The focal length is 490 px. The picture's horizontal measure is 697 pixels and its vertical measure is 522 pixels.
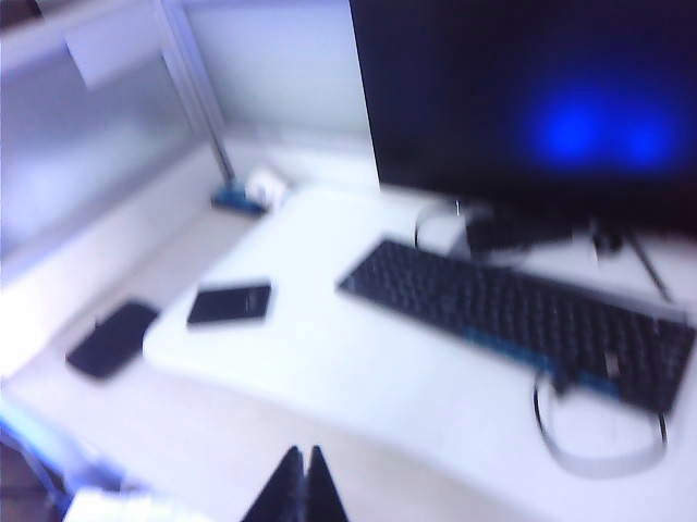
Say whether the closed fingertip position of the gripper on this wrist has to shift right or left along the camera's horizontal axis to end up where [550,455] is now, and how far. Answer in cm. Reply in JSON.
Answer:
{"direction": "right", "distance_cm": 21.0}

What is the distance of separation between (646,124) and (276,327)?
524 mm

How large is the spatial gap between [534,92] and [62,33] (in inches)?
27.83

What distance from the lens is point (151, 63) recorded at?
0.93 meters

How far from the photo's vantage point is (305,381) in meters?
0.64

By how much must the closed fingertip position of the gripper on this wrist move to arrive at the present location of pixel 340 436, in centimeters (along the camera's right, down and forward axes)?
(-0.9, 18.9, 53.7)

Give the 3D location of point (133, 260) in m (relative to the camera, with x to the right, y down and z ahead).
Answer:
(-0.434, 0.002, 0.975)

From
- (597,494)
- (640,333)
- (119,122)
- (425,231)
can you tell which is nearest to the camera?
(597,494)

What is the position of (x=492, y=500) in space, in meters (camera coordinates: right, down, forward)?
(0.151, 0.264, 0.543)

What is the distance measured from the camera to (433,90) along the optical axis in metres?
0.64

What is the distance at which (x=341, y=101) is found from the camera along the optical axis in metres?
0.88

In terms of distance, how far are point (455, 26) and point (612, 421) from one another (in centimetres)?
47.0

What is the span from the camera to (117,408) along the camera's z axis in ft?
2.39

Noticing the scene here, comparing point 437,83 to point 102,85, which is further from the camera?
point 102,85

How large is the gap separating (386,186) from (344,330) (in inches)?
10.01

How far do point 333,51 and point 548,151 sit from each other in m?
0.40

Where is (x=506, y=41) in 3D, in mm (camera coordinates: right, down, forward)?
(170, -243, 555)

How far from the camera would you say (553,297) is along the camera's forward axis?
2.098 feet

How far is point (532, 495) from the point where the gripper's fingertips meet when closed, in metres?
0.47

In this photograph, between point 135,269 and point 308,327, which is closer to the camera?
point 308,327

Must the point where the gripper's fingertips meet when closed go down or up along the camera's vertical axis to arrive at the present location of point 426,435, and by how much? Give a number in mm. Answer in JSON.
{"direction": "down", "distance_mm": 159}

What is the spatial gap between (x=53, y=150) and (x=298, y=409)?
59.1 centimetres

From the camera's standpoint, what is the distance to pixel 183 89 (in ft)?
3.25

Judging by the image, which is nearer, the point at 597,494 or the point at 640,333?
the point at 597,494

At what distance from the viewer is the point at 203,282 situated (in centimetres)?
82.4

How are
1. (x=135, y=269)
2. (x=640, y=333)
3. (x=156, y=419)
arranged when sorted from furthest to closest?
(x=135, y=269) → (x=156, y=419) → (x=640, y=333)

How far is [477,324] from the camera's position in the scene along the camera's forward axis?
0.63 m
